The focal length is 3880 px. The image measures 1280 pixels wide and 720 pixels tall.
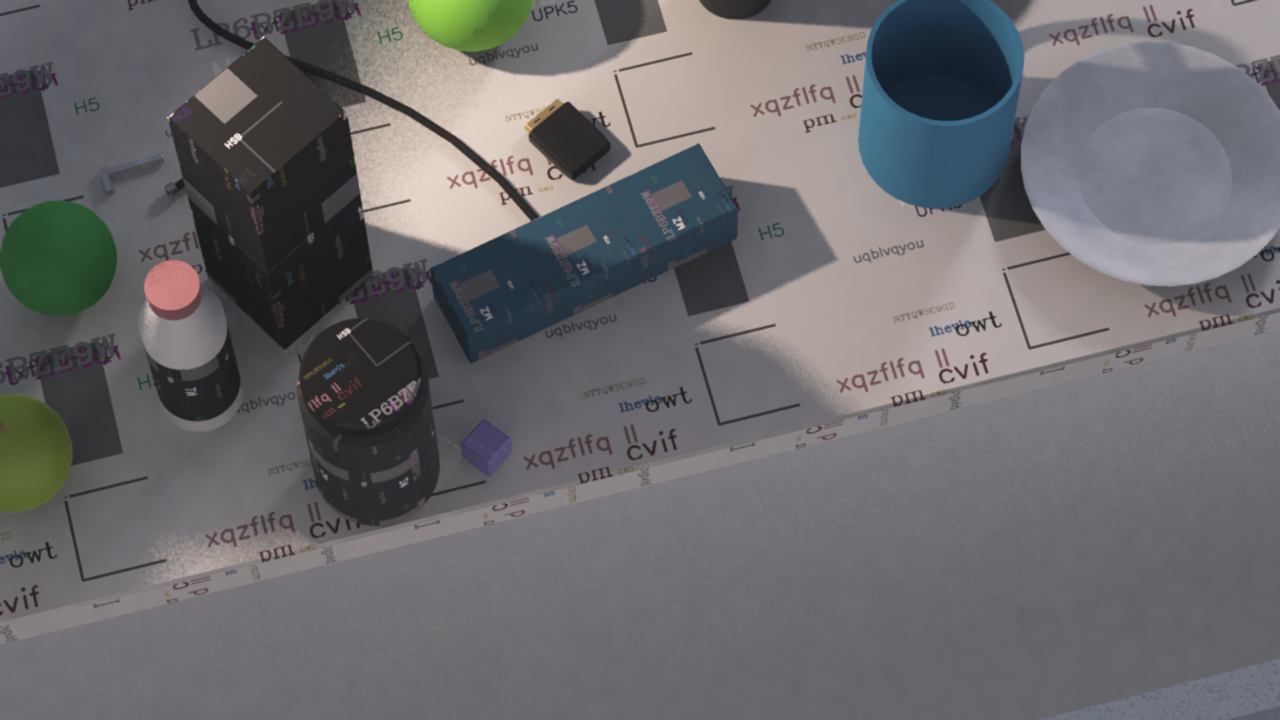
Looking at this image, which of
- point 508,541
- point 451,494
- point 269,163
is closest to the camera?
point 269,163

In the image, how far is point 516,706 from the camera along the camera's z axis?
2.788 metres

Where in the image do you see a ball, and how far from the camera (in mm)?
[58, 258], 2190 mm

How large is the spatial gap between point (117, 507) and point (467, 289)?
0.234 meters

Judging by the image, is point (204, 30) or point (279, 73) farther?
point (204, 30)

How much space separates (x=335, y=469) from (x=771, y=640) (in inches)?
29.50

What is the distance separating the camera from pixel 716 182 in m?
2.233

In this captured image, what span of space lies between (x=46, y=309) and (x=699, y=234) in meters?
0.376

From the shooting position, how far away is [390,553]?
283.8 cm

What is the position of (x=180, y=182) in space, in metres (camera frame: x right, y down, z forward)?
(-0.269, -0.104, 2.273)

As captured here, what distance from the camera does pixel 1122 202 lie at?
7.434ft

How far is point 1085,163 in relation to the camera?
7.470 ft

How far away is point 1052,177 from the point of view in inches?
89.12

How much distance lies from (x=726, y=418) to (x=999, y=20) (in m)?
0.275

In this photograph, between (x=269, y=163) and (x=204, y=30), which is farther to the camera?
(x=204, y=30)

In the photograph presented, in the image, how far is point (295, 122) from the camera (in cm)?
207.2

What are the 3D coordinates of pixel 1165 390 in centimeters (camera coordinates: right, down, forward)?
(39.1, 2.3, 288.7)

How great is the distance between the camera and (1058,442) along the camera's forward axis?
287.0 cm

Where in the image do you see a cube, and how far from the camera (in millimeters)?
(486,447), 2186 millimeters
